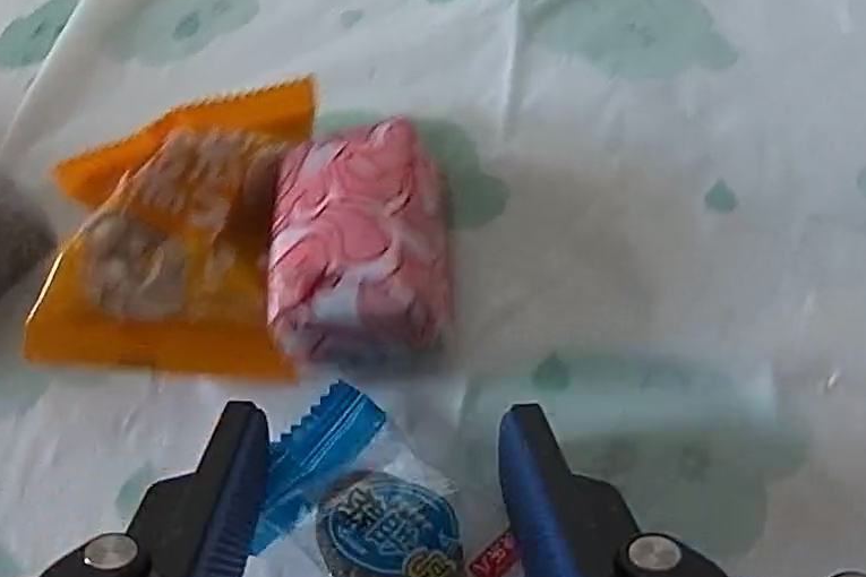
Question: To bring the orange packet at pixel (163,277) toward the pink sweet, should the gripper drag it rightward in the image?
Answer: Yes.

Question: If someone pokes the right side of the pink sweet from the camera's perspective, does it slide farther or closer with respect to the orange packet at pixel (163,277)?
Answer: Closer.

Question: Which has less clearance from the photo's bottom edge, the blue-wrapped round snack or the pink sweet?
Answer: The blue-wrapped round snack.

